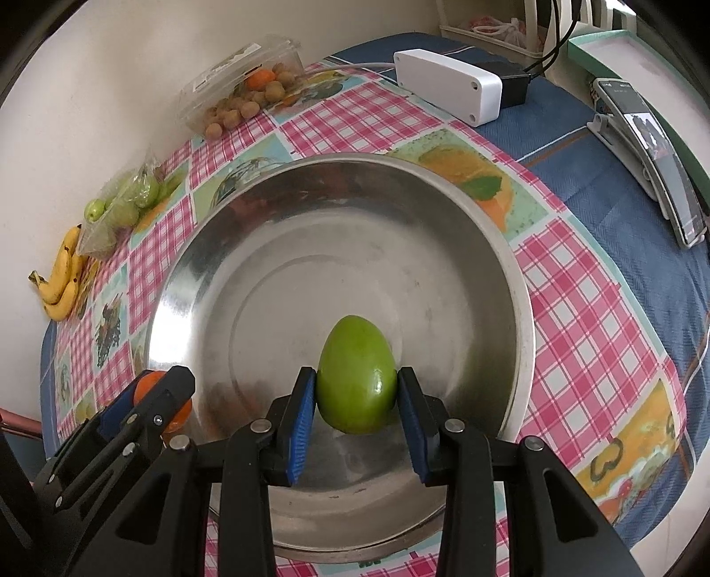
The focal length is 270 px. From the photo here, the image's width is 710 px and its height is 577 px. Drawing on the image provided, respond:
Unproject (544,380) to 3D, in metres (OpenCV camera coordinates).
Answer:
(0.098, 0.039, 0.111)

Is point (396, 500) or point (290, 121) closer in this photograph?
point (396, 500)

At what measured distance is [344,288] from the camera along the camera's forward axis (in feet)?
0.530

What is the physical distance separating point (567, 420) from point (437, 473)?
0.095 metres

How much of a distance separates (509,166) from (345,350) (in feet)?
0.573

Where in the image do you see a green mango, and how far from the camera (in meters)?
(357, 374), 0.106 meters

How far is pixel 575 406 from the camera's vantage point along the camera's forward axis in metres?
0.100

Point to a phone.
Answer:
(647, 151)

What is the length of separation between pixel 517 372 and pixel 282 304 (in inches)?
5.45

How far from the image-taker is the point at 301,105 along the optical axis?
9.78 inches

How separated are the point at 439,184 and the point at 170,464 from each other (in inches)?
6.40

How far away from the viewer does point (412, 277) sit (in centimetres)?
15.1

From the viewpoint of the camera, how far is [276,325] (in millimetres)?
167

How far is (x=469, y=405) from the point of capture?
0.114 m

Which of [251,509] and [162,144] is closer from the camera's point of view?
[251,509]

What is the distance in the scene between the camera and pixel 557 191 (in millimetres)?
141

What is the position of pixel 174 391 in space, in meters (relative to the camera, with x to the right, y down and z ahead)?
(-0.093, 0.045, 0.114)

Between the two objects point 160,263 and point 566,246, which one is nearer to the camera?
point 566,246

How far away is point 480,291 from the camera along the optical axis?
12.1 cm

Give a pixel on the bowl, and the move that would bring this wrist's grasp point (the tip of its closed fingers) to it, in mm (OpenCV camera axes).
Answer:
(337,186), offset (-11, -114, 38)
